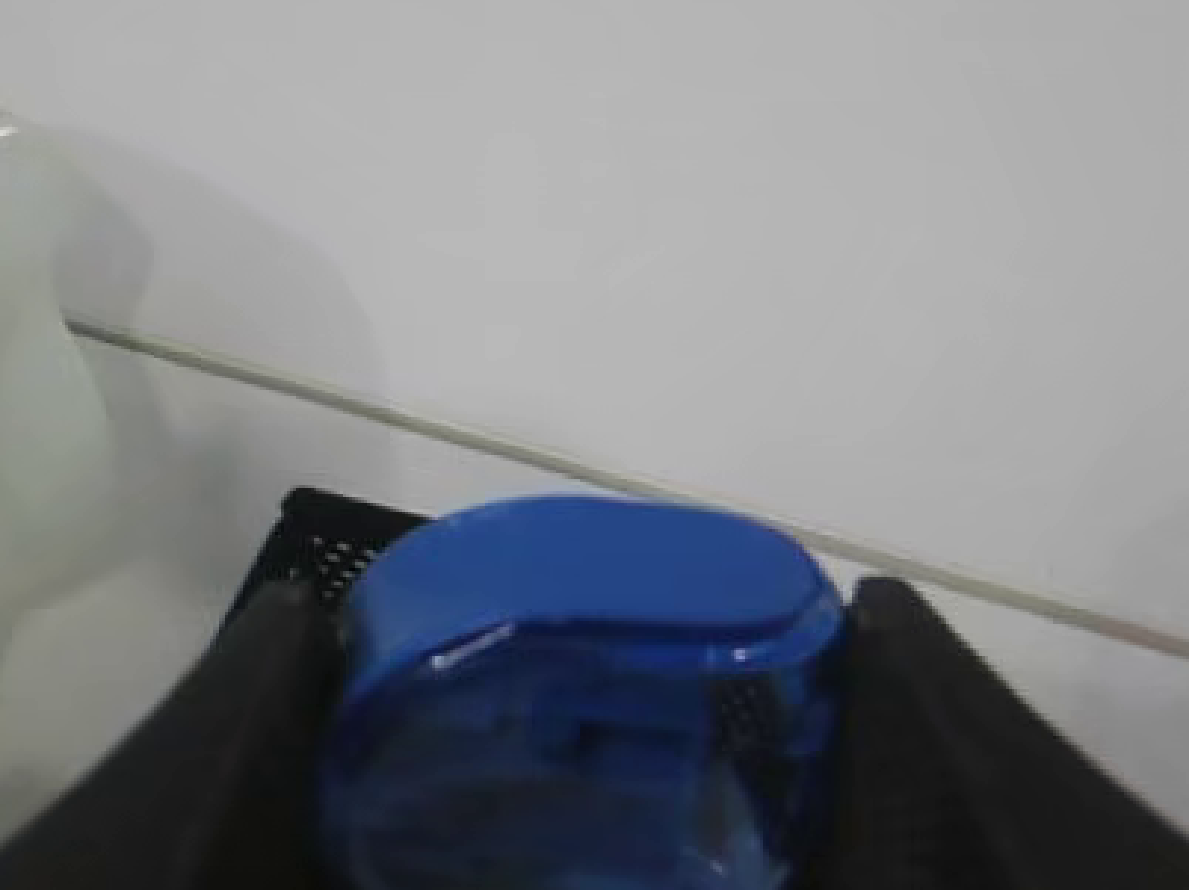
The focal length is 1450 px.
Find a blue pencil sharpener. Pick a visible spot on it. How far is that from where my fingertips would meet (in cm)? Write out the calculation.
Where the fingertips would meet: pixel (572, 620), depth ~ 12.1 cm
Blue pencil sharpener: pixel (575, 755), depth ~ 10.9 cm
Ahead = object depth - fingertip depth = 10.9 - 12.1 = -1.2 cm
Right of the fingertips ~ 0.0 cm
Down from the fingertips ~ 0.8 cm
Total distance = sqrt(ahead**2 + right**2 + down**2) = sqrt((-1.2)**2 + 0.0**2 + 0.8**2) = 1.4 cm
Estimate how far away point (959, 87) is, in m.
0.37
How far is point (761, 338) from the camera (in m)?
0.32
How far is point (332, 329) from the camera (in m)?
0.32
